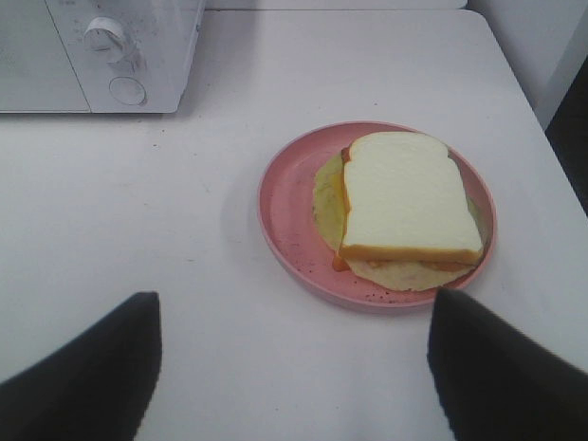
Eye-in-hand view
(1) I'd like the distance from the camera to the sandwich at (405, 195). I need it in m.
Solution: About 0.392 m from the camera.
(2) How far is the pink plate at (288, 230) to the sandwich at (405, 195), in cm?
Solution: roughly 10.8 cm
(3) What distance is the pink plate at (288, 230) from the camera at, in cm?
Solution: It's about 43.0 cm away.
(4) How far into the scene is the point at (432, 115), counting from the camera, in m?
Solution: Close to 0.534 m.
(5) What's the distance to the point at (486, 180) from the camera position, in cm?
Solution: The point at (486, 180) sits about 47.2 cm away.
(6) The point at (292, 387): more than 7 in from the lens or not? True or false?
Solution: True.
